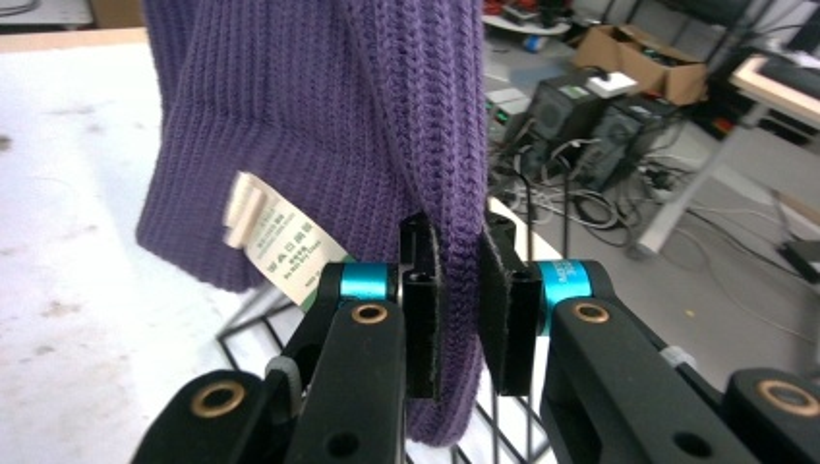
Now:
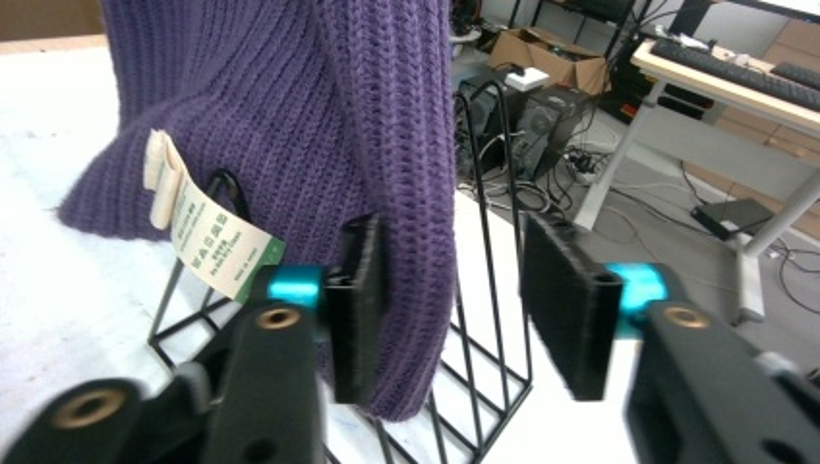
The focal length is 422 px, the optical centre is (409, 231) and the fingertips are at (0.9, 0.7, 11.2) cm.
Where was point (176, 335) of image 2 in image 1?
[240, 334]
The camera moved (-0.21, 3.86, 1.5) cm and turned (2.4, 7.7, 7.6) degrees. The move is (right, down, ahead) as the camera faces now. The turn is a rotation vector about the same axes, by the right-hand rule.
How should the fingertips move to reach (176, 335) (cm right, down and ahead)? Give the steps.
In image 1: (240, 334)
Lens distortion: small
With the camera's turn undone = (240, 334) rotated by (-2.4, -7.7, -7.6) degrees = (185, 387)
Disparity in y = 387 - 335 = 52 px
Pixels from centre = 387 - 231 = 156 px
Depth = (focal length * move down - pixels from centre * move ahead) / disparity = (422 * 3.86 - 156 * 1.5) / 52 = (1628.92 - 234) / 52 = 1394.92 / 52 = 26.8 cm
Right of the camera: about -14.9 cm
Down from the camera: about 6.7 cm
From the fingertips = (right, down, depth) - fingertips = (-14.9, 6.7, 26.8) - (0.9, 0.7, 11.2) = (-15.8, 6.0, 15.6) cm
Between the fingers? no
